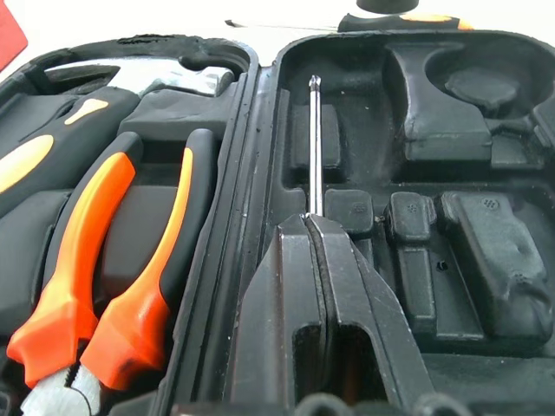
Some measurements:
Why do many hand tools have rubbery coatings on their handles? The coating gives a more comfortable grip and helps keep the hand from slipping.
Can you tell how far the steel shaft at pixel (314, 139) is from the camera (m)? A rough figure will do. Approx. 0.14 m.
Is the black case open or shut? The case is open.
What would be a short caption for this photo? Gripper holding a metal shaft over a toolkit
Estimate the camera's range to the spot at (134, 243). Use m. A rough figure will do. Approx. 0.12 m.
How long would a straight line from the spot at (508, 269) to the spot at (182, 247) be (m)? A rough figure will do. Approx. 0.10 m.
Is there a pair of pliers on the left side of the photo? Yes, a pair of pliers is on the left.
